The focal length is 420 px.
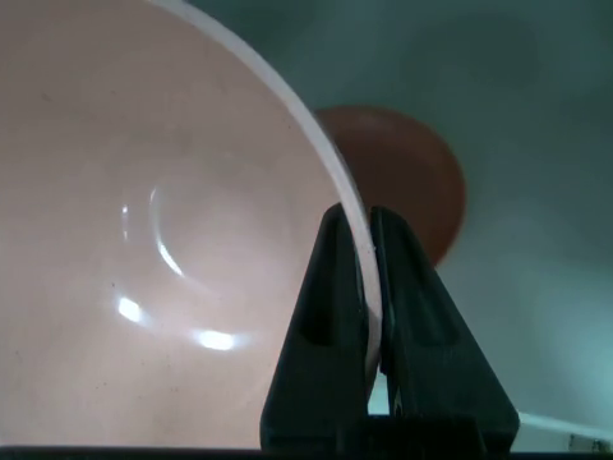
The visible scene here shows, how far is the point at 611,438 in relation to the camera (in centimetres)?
18.0

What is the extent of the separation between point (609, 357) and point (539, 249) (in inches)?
2.70

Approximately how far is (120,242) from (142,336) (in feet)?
0.127

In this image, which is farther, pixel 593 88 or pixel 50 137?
pixel 593 88

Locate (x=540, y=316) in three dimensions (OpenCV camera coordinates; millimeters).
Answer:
(126, 47, 218)

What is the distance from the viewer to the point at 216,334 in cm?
16.8

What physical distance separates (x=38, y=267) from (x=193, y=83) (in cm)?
9.3

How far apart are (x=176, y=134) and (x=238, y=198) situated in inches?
1.23

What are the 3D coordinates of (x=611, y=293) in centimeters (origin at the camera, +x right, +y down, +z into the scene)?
(16.4, 3.4, 21.5)

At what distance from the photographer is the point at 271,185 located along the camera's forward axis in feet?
0.488

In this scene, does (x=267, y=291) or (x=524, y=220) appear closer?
(x=267, y=291)

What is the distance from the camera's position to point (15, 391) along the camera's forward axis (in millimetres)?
152

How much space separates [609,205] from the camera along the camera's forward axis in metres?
0.248

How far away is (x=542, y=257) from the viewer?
23.8 centimetres

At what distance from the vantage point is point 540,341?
0.691ft

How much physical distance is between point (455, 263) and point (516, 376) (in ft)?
0.235

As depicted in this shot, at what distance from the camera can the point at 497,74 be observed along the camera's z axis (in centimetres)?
34.4

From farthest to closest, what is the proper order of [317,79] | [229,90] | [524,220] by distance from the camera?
[317,79], [524,220], [229,90]

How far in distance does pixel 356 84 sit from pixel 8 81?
0.297m

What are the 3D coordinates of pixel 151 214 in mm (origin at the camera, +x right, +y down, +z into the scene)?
(-62, -6, 172)

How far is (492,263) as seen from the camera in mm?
244

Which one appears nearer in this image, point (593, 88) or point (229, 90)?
point (229, 90)

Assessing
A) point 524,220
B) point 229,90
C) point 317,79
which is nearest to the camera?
point 229,90
